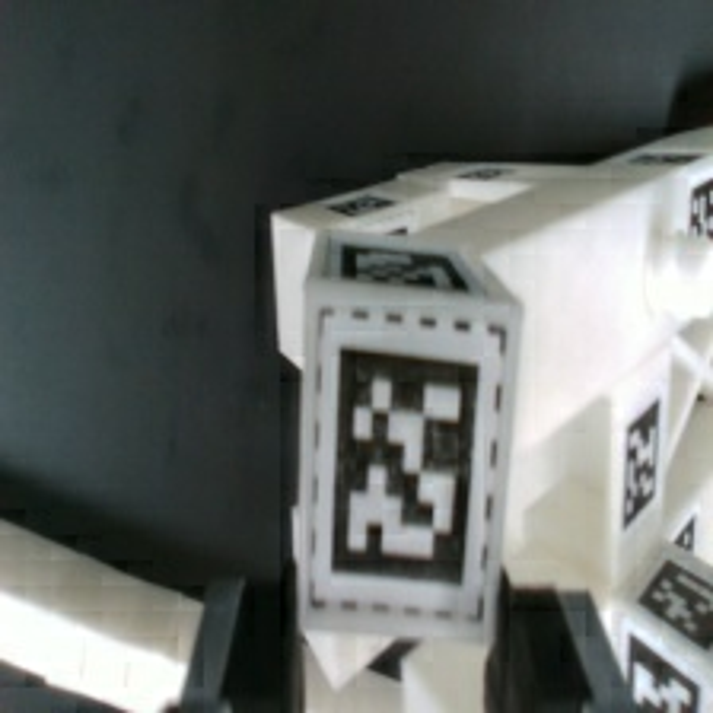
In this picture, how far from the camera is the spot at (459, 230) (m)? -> The range from the camera to the spot at (459, 230) is 0.135 metres.
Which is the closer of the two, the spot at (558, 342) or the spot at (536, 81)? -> When the spot at (558, 342) and the spot at (536, 81) are compared by distance to the camera, the closer is the spot at (558, 342).
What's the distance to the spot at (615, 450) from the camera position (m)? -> Along the camera's viewing axis, the spot at (615, 450) is 0.153 metres out.
